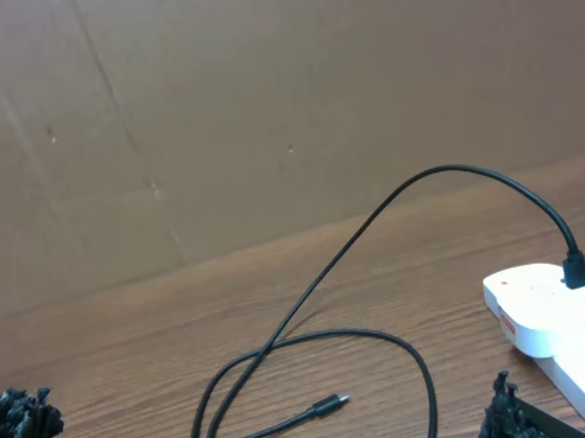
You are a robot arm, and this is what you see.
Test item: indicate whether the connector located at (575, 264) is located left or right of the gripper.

right

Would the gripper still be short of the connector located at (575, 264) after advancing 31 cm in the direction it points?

no

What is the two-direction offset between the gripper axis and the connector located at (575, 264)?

18.9 cm to the right, then 5.2 cm down

